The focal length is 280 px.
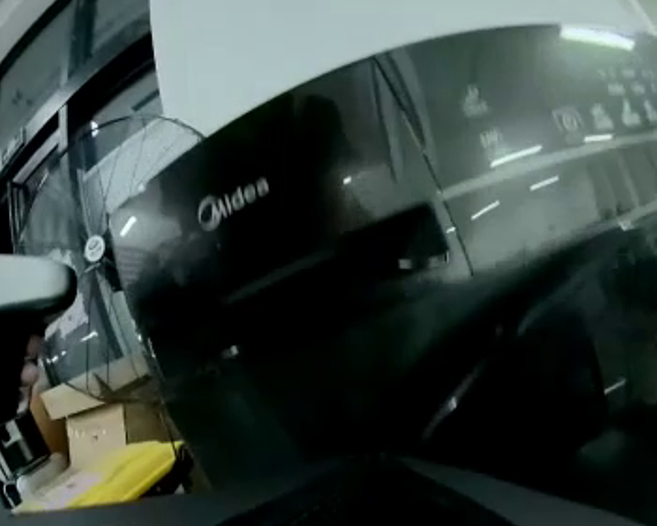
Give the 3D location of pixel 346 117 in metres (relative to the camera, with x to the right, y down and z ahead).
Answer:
(0.007, -0.075, 0.144)

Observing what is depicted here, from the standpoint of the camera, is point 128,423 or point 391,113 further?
point 128,423

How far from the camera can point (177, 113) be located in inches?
40.86

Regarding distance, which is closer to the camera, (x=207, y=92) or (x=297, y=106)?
(x=297, y=106)

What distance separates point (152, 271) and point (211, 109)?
1.073m

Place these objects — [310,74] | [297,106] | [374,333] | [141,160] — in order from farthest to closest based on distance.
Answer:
[310,74] > [141,160] > [297,106] > [374,333]

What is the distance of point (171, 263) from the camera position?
0.544ft

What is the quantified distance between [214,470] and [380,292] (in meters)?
0.158

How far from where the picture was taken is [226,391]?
0.500ft

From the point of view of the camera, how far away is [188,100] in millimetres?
1034

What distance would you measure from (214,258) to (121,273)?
3.27 inches

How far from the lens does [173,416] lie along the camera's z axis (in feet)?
0.542

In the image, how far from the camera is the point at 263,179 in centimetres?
15.2

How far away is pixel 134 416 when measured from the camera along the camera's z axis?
835 mm

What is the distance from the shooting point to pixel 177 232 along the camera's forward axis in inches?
6.51

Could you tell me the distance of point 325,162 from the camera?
0.473ft

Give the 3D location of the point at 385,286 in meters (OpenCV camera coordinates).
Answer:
(0.027, 0.011, 0.134)

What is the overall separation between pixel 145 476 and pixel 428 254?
0.705m

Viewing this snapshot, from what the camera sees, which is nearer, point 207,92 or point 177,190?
point 177,190

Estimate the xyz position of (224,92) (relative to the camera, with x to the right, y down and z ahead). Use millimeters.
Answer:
(-396, -637, 1011)

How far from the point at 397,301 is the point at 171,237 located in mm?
136

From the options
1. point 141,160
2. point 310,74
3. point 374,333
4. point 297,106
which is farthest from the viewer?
point 310,74
